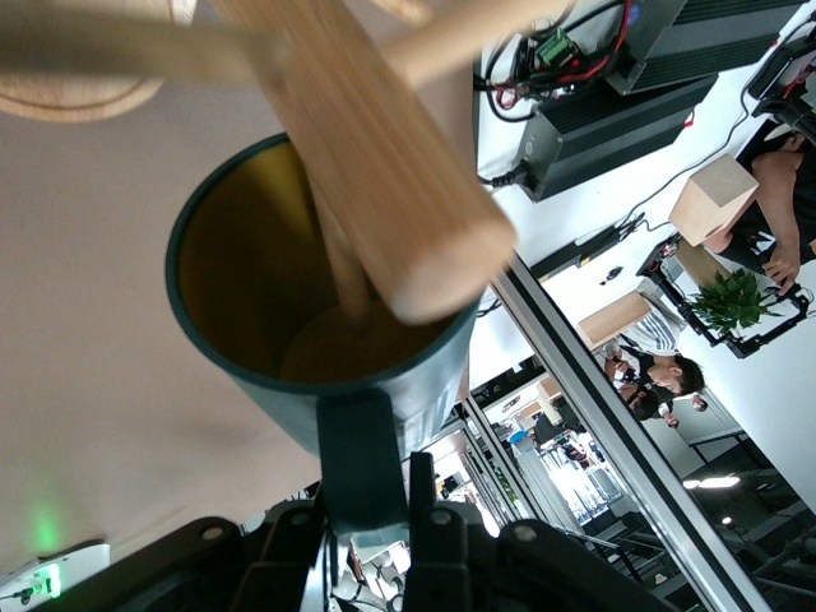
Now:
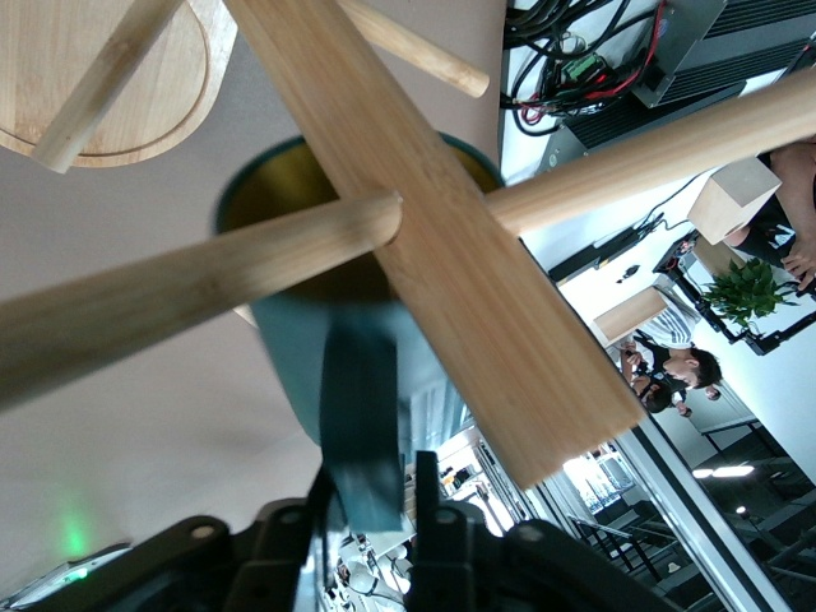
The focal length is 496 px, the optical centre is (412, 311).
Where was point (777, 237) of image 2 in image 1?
[758, 244]
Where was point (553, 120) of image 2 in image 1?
[529, 106]
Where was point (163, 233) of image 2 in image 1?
[131, 200]
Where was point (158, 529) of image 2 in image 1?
[134, 526]
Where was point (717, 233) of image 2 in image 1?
[697, 235]
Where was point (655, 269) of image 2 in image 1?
[639, 272]
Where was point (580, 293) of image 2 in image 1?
[563, 292]
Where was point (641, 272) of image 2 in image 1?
[625, 274]
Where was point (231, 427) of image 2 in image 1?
[207, 417]
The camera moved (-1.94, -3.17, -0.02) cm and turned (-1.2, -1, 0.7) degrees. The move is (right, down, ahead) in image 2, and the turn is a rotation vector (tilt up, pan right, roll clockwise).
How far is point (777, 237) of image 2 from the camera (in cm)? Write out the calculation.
Match in image 1: (758, 244)
Lens distortion: small
Without the rotation = (758, 244) rotated by (1.2, 1, -0.7) degrees = (771, 228)
Shift in y = 228 - 237 = -9 px, too small to triangulate
Depth by eye ~ 161.3 cm
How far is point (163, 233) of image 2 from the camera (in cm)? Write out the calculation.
Match in image 1: (131, 200)
Lens distortion: small
Without the rotation = (131, 200) rotated by (1.2, 1, -0.7) degrees = (140, 194)
Shift in y = 194 - 233 = -39 px
Pixels from centre = 194 - 311 = -117 px
Depth = (focal length * move down - pixels from centre * move ahead) / shift = (496 * (-3.17) - (-117) * (-0.02)) / (-39) = (-1572.32 - 2.34) / (-39) = -1574.66 / (-39) = 40.4 cm
